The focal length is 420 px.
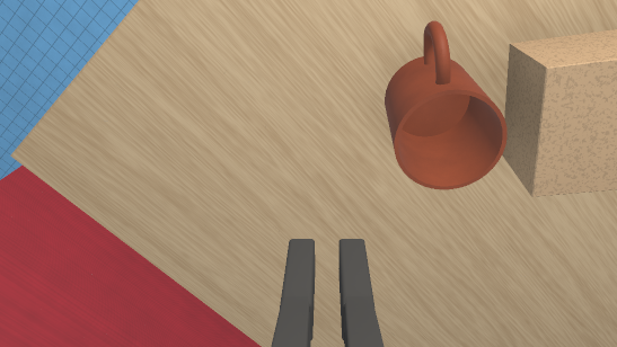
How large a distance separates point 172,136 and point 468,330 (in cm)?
41.7

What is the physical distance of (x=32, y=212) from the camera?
576 millimetres

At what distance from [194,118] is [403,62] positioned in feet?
0.662

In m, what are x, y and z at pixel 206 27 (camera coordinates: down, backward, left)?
(-0.126, -0.362, 0.087)

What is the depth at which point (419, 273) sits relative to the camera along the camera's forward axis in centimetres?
47.4

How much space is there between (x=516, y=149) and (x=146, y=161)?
0.354m

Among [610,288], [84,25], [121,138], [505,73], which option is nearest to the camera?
[505,73]

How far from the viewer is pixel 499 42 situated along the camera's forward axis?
0.346 m

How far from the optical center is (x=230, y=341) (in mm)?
707

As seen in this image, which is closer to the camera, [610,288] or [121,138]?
[121,138]

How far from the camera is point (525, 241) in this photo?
0.441 meters

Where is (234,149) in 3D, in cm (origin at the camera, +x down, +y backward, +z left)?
(-2.4, -41.7, 7.4)

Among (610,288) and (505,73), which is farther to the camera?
(610,288)

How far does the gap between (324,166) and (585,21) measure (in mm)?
253

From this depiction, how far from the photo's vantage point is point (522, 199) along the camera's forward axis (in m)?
0.416

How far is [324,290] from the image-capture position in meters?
0.499

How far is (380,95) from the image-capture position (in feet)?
1.236

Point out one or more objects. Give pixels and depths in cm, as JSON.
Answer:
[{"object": "box", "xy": [593, 112], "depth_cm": 29.0}, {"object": "mug", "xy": [443, 124], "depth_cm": 38.1}]
